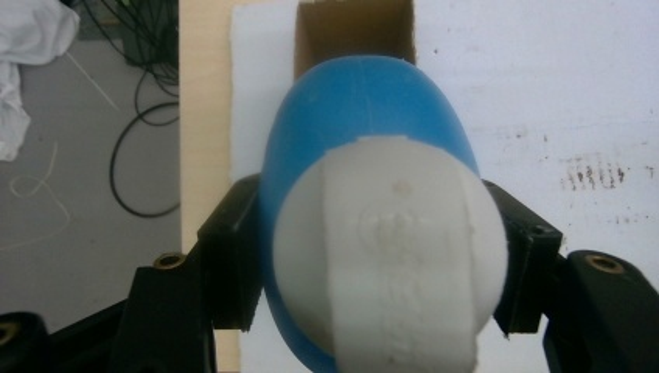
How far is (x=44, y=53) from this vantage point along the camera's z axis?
127.7 cm

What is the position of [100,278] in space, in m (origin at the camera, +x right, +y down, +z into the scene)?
(-0.829, 0.333, 1.208)

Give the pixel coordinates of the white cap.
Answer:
[389,257]

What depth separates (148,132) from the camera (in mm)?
1215

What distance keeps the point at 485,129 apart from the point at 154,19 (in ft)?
4.046

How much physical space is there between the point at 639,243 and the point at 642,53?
0.746ft

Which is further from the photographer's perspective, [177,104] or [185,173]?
[177,104]

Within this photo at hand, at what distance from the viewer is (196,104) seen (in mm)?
483

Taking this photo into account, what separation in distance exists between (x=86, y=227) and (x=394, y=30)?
1.349m

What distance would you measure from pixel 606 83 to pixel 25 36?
5.726 ft

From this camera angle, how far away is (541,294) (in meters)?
0.076

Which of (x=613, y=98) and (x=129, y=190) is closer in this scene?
(x=613, y=98)

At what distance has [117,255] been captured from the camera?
1.205 m

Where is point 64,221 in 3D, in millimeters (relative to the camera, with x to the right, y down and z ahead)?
(-982, 128, 1237)

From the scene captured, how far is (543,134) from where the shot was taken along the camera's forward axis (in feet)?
1.348

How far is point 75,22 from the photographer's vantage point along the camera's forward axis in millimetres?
1284

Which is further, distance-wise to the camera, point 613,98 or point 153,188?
point 153,188

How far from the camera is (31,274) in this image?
48.79 inches
